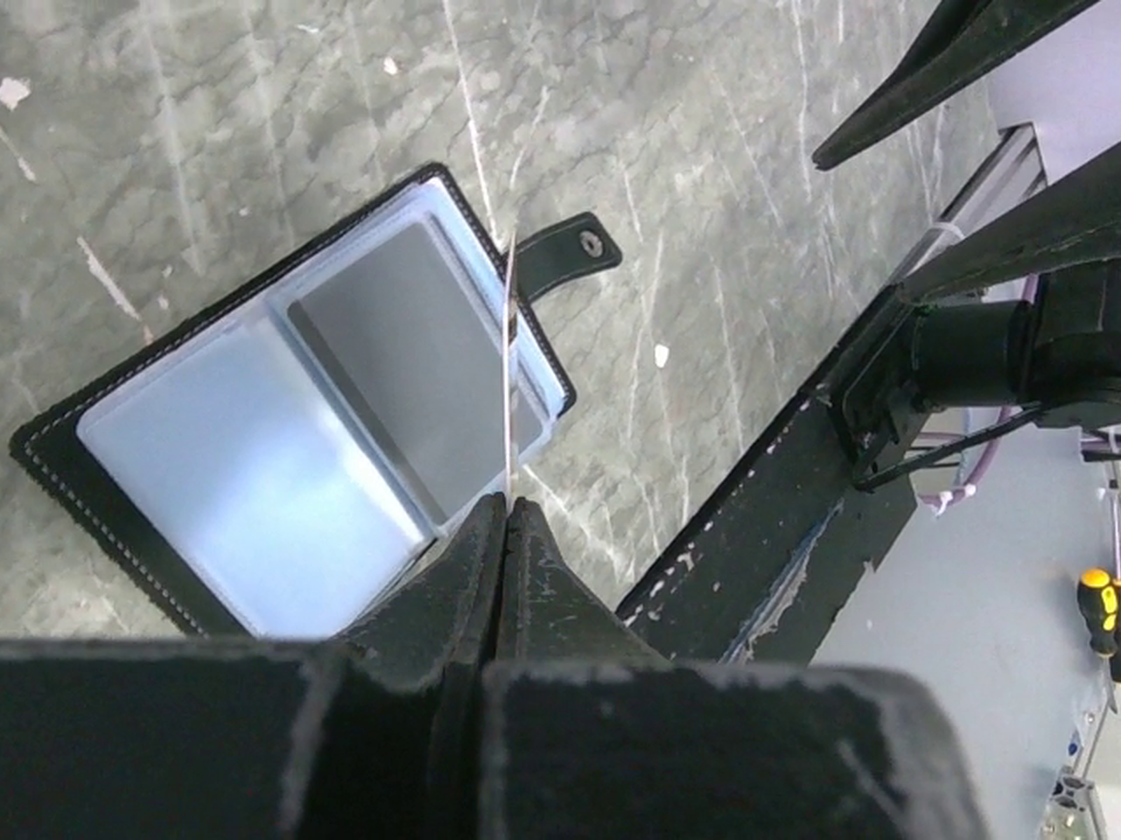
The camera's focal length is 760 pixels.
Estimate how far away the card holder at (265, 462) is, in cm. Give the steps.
Real span ≈ 13.5 cm
Opposite edges: (121, 567), (496, 322)
Span in the image = sqrt((496 - 121)^2 + (567 - 322)^2) = 448 px
Depth = focal length * real span / span in the image = 760 * 13.5 / 448 = 22.9 cm
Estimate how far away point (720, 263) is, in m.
0.363
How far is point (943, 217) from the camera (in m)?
0.524
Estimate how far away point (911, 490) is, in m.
0.480
